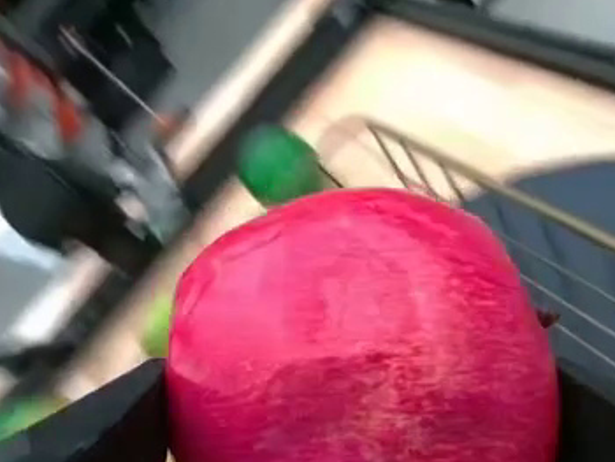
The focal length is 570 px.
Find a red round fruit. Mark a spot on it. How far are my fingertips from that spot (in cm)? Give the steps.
Where the fingertips would meet: pixel (352, 379), depth ≈ 10.9 cm
Red round fruit: pixel (362, 376), depth ≈ 8.4 cm
Forward = object depth - fingertip depth = 8.4 - 10.9 = -2.5 cm
Right of the fingertips ≈ -0.1 cm
Down from the fingertips ≈ -0.5 cm
Straight-line distance = √(forward² + right² + down²) = √((-2.5)² + (-0.1)² + (-0.5)²) = 2.6 cm
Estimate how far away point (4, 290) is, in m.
3.371
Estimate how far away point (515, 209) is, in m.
0.361
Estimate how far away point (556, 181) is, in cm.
35.3
